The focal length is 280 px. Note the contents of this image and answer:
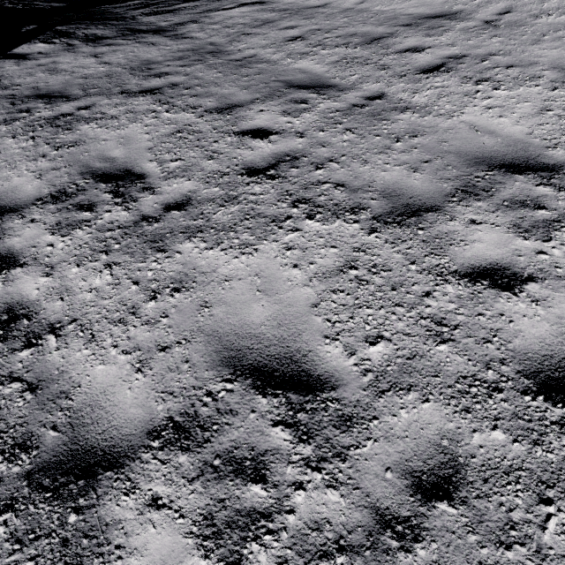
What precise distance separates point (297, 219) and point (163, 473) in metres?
2.91

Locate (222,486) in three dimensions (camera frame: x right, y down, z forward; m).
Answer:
(-0.47, 1.57, 2.18)

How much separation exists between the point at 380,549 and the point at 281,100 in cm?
640

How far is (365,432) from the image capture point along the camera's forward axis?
89.4 inches

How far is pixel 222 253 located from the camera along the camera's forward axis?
339 cm

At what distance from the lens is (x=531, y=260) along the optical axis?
9.62 feet

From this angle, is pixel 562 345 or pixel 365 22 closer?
pixel 562 345

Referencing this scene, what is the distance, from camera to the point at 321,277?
3.08 metres

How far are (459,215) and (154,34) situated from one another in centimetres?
1180

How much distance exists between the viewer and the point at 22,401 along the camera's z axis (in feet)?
8.71

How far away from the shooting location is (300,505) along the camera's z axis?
2064mm

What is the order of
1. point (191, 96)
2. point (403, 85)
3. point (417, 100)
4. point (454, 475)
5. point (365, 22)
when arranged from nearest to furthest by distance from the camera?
point (454, 475) < point (417, 100) < point (403, 85) < point (191, 96) < point (365, 22)

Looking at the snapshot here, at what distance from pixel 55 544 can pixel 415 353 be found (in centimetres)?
317

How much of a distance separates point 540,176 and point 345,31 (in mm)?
6461

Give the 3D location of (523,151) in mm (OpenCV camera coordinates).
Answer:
(3296, -1796, 3871)

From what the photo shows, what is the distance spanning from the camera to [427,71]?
540 cm

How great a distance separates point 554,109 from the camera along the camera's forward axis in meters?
4.18

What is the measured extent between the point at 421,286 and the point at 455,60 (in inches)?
210

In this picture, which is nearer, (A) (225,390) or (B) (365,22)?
(A) (225,390)

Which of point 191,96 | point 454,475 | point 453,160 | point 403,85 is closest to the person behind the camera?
point 454,475

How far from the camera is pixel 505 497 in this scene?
6.39 ft

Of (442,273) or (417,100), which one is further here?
(417,100)

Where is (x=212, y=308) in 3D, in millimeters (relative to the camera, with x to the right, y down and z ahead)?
(-748, 277, 3010)
